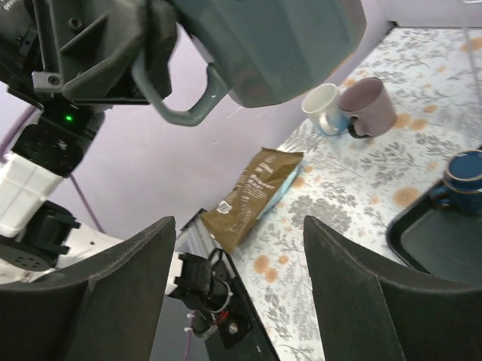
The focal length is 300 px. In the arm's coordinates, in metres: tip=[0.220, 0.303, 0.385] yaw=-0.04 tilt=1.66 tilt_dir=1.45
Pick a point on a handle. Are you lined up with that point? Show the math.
Handle: pixel (216, 89)
Spot straight below the gripper: below the picture
Error right in the picture ≈ 0.022 m
Error up in the picture ≈ 0.046 m
Picture right, in the arm's axes = (cos(yaw), sin(yaw)) = (cos(-0.04), sin(-0.04)) = (0.999, -0.040)
Picture up, in the arm's axes = (-sin(yaw), cos(yaw)) = (0.040, 0.999)
Move = error right × picture right + error up × picture up = 0.022 × (0.999, -0.040) + 0.046 × (0.040, 0.999) = (0.024, 0.045) m
Goal = tip + move = (0.220, 0.303) + (0.024, 0.045) = (0.244, 0.348) m
Distance to move = √(0.024² + 0.045²) = 0.051 m
Lined up (within 0.02 m)? 0.051 ≥ 0.02, so no
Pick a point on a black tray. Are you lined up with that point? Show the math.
Black tray: pixel (437, 241)
Spot straight below the gripper: below the picture
Error right in the picture ≈ 0.071 m
Error up in the picture ≈ 0.158 m
Picture right, in the arm's axes = (cos(yaw), sin(yaw)) = (cos(-0.04), sin(-0.04)) = (0.999, -0.040)
Picture up, in the arm's axes = (-sin(yaw), cos(yaw)) = (0.040, 0.999)
Move = error right × picture right + error up × picture up = 0.071 × (0.999, -0.040) + 0.158 × (0.040, 0.999) = (0.077, 0.155) m
Goal = tip + move = (0.220, 0.303) + (0.077, 0.155) = (0.297, 0.458) m
Distance to move = √(0.077² + 0.155²) = 0.173 m
Lined up (within 0.02 m)? 0.173 ≥ 0.02, so no
